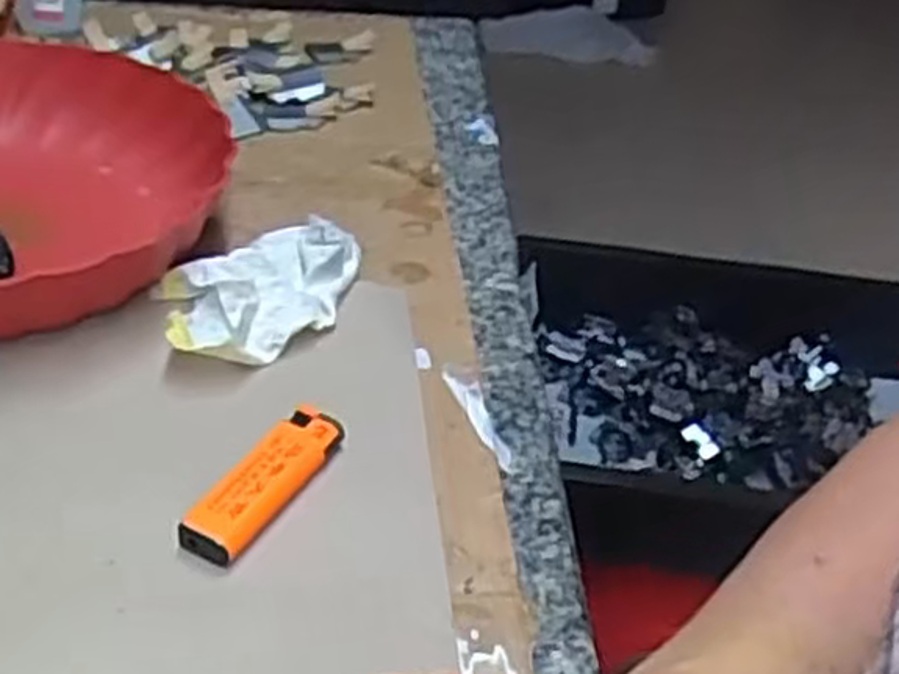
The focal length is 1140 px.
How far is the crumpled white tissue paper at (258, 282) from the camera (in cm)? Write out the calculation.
Opposite edges: (165, 336), (360, 263)
Real size: about 9.6 cm
Size in the image = sqrt((360 - 165)^2 + (336 - 263)^2) = 208 px
Distance from the camera = focal length * real size / size in the image = 1140 * 9.6 / 208 = 52.6 cm
